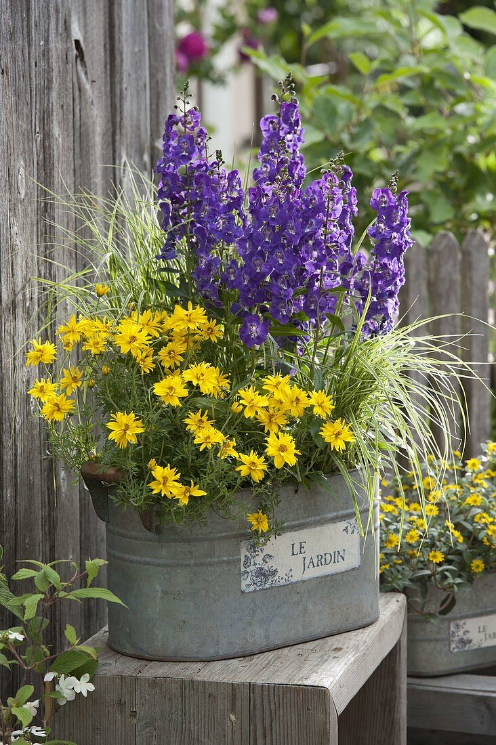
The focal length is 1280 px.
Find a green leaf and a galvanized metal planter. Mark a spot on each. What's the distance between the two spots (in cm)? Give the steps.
Green leaf: at (95, 594), depth: about 164.2 cm
Galvanized metal planter: at (238, 578), depth: about 173.0 cm
Difference across the image: about 18.5 cm
Depth difference = 173.0 - 164.2 = 8.8 cm
Straight-line distance = sqrt(difference across the image^2 + depth difference^2) = sqrt(18.5^2 + 8.8^2) = 20.5 cm
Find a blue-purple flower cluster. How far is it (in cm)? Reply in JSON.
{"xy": [278, 231], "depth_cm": 172.6}
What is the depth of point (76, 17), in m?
2.078
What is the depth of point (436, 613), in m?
2.119
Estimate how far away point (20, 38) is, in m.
1.887
